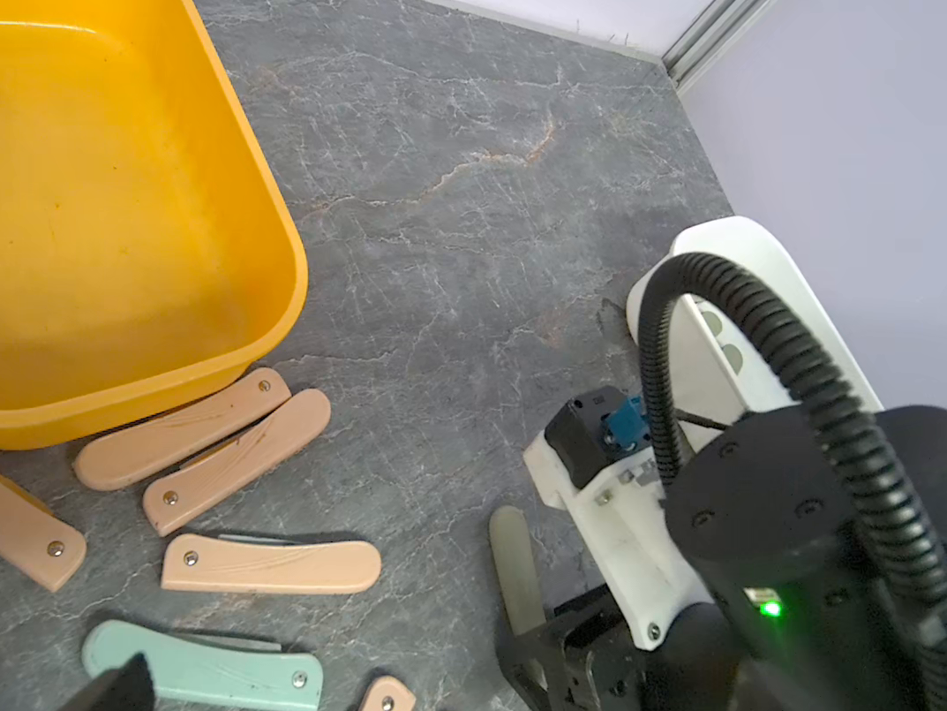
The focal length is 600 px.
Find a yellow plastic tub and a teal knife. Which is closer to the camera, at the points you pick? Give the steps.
Yellow plastic tub: at (53, 242), depth ≈ 29.2 cm
Teal knife: at (229, 672), depth ≈ 25.0 cm
Depths: 25.0 < 29.2
Answer: teal knife
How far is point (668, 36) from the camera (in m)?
0.701
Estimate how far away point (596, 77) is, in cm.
60.0
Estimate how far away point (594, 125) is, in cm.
56.2
